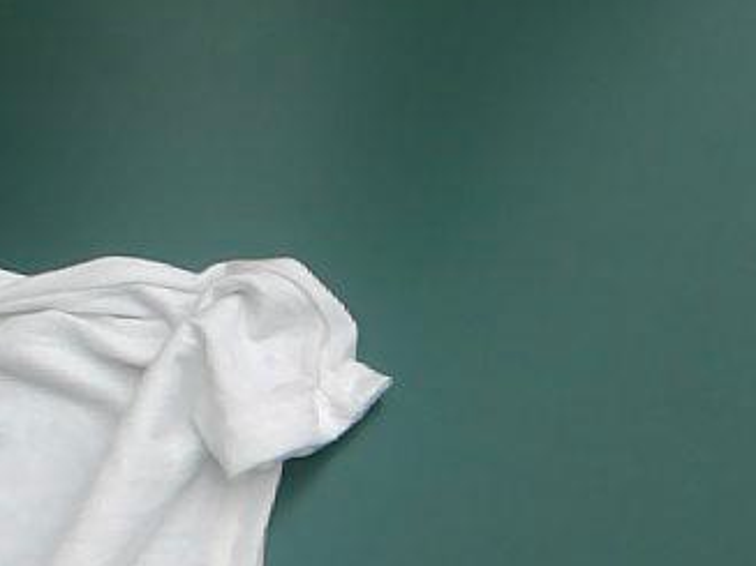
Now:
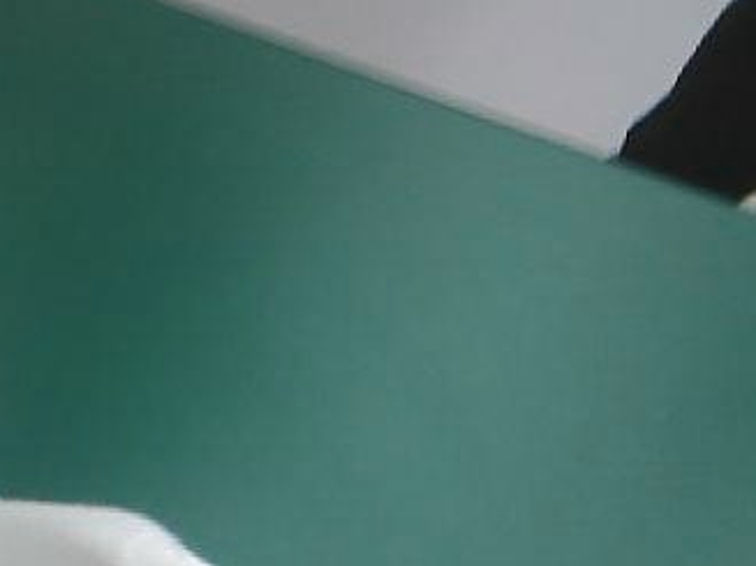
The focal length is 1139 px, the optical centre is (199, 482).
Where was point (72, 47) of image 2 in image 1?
out of view
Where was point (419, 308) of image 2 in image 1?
out of view
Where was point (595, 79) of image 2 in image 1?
out of view
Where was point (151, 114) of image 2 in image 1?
out of view
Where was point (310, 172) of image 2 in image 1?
out of view
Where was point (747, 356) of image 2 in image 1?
out of view
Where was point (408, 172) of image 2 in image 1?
out of view
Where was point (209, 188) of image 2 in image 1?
out of view
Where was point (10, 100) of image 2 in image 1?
out of view
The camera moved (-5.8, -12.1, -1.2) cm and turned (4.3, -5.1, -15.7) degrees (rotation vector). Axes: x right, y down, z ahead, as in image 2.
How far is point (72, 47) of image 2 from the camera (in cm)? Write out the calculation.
Same point in image 1: out of view, so can't triangulate
Depth ~ 65.5 cm
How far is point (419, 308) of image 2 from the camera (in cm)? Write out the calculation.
Same point in image 1: out of view, so can't triangulate
Depth ~ 58.2 cm
